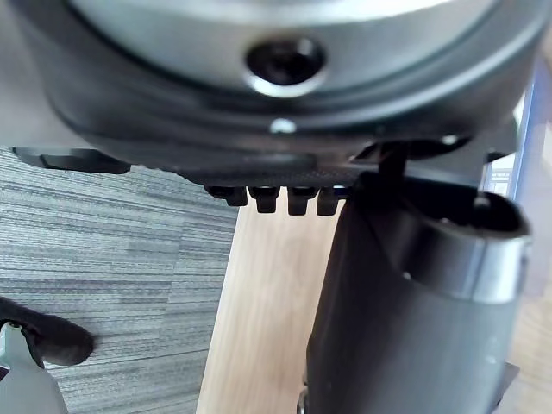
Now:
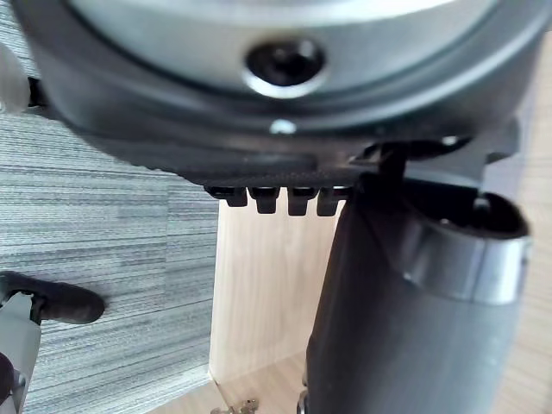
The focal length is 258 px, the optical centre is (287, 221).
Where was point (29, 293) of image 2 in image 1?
[18, 325]
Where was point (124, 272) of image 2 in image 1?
[122, 310]
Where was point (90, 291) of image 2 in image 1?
[82, 328]
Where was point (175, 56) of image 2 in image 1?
moved
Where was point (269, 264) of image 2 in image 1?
[275, 315]
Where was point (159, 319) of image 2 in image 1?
[148, 368]
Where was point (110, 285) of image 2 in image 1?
[104, 323]
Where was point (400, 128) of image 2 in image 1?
on the gripper
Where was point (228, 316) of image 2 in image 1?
[224, 372]
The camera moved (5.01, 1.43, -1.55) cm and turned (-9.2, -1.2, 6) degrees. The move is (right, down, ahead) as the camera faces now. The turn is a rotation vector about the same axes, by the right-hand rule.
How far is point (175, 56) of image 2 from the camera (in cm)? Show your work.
Match in image 1: it moved, so can't triangulate
Depth by eye ≈ 4.5 cm
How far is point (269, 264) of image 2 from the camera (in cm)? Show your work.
Match in image 1: (275, 315)
Lens distortion: small
Without the rotation = (275, 315) rotated by (9.2, 1.2, -6) degrees = (288, 271)
Shift in x = 288 - 269 = 19 px
Pixels from centre = 288 - 287 = 1 px
Depth = (focal length × move right - pixels from centre × move ahead) / shift = (258 × 5.01 - 1 × (-1.55)) / 19 = (1292.58 - (-1.55)) / 19 = 1294.13 / 19 = 68.1 cm
